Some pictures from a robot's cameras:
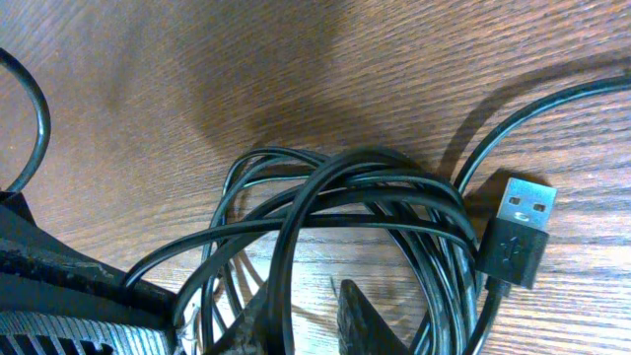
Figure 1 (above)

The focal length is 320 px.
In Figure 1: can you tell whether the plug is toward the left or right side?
right

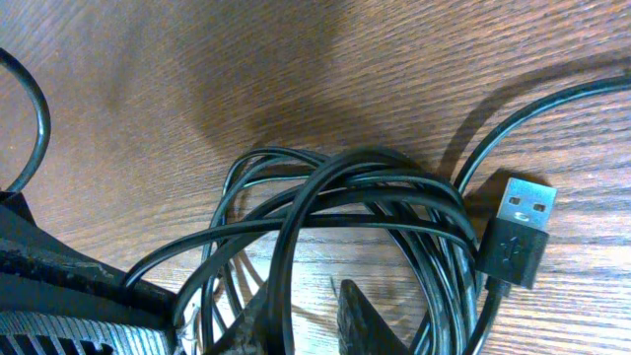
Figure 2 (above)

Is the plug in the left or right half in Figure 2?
right

